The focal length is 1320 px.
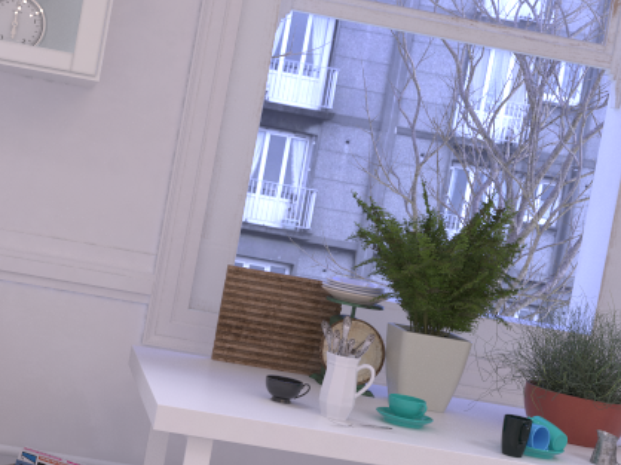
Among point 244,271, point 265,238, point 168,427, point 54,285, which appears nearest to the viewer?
point 168,427

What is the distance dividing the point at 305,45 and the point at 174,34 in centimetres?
350

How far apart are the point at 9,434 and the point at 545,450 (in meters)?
1.46

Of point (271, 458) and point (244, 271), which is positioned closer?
point (244, 271)

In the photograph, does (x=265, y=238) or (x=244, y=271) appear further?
(x=265, y=238)

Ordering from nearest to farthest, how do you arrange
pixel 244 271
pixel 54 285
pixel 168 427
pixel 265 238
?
pixel 168 427, pixel 244 271, pixel 54 285, pixel 265 238

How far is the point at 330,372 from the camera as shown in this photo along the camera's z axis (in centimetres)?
272

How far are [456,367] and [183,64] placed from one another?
108 centimetres

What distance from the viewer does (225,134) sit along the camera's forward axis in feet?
11.6

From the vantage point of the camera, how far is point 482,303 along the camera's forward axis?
3.02 meters

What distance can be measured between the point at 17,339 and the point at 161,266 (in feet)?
1.41

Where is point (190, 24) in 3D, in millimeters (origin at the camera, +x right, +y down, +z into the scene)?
(-316, -551, 3471)

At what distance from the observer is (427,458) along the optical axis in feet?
8.58

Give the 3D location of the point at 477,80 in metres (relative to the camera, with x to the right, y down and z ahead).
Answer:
(0.87, -0.80, 7.12)

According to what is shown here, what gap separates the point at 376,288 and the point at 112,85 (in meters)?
0.90

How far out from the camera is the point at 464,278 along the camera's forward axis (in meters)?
3.08

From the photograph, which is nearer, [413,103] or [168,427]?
[168,427]

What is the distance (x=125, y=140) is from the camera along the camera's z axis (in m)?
3.46

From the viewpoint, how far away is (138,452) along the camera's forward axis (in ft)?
11.6

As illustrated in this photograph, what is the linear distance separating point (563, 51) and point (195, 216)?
3.80 feet

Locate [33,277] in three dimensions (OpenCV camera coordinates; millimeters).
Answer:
(-728, 118, 3419)

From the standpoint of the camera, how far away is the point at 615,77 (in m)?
3.86

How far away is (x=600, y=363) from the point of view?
311 cm
